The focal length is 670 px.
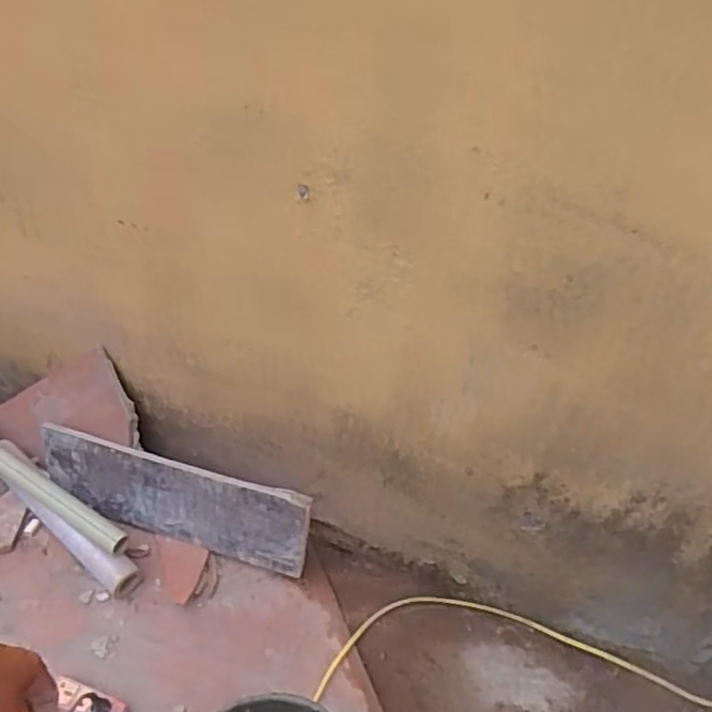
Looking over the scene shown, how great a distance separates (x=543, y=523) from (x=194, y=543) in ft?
2.63

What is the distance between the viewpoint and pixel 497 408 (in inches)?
43.76

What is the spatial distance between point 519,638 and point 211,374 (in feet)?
2.90

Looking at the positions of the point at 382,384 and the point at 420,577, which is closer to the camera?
the point at 382,384

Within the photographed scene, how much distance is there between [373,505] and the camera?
4.657 feet

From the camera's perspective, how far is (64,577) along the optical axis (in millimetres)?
1514

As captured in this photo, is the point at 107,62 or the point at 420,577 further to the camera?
the point at 420,577

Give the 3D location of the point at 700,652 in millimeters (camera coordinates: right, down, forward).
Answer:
(694, 597, 1321)

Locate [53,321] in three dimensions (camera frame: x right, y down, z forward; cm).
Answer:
(-67.4, -7.7, 150.3)

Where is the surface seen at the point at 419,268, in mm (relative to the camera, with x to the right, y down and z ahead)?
(98, -134, 1032)

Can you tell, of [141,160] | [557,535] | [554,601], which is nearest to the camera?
[141,160]

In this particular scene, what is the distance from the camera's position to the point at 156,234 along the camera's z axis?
1214 mm

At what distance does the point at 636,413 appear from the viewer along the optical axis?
39.77 inches

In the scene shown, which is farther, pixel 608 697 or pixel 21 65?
pixel 608 697

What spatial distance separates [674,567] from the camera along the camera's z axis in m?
1.20

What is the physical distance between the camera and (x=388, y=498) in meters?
1.39

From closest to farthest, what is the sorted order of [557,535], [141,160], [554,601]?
[141,160]
[557,535]
[554,601]

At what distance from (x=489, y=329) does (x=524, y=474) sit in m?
0.31

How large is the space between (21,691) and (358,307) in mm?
719

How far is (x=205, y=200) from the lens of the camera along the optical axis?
1.12m

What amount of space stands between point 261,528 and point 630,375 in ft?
2.78

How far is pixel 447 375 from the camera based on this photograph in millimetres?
1109

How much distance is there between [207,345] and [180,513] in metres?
0.46
